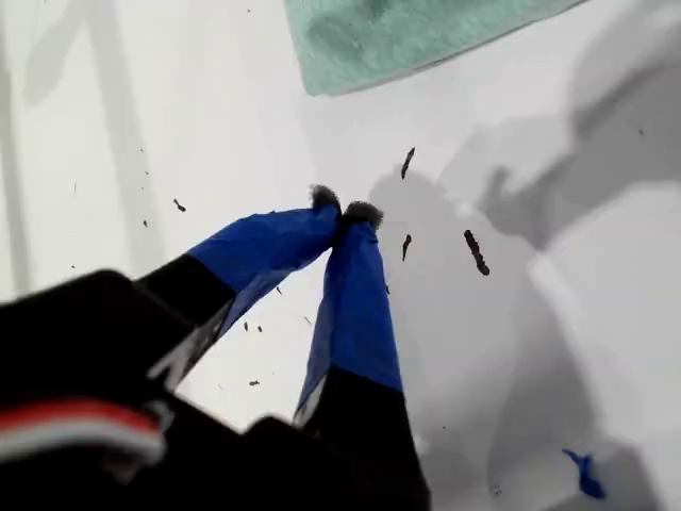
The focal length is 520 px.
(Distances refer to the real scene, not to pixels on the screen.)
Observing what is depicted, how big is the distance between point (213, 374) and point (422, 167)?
0.485 feet

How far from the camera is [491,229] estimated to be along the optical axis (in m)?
0.165

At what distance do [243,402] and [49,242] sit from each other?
0.668 feet

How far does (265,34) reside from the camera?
0.205 metres

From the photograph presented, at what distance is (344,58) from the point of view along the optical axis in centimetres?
18.4

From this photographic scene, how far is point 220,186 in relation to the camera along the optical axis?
0.234 m

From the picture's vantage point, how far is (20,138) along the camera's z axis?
35.6cm

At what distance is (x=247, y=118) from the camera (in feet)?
0.711

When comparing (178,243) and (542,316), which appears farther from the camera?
(178,243)

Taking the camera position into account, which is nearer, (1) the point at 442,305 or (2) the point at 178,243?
(1) the point at 442,305

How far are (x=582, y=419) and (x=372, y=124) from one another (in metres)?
0.116

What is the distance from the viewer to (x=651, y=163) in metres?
0.139

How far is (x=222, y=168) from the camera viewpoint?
23.1 centimetres

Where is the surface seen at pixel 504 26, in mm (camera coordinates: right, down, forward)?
(48, -66, 152)

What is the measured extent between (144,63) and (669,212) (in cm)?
23.2

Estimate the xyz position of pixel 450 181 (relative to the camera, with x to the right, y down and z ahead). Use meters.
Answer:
(0.037, -0.024, 0.170)

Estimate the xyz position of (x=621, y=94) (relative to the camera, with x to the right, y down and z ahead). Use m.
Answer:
(0.075, -0.043, 0.140)

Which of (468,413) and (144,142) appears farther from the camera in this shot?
(144,142)

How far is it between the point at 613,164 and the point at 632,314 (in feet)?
0.138

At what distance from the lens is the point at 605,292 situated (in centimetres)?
15.0

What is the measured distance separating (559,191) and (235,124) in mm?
133
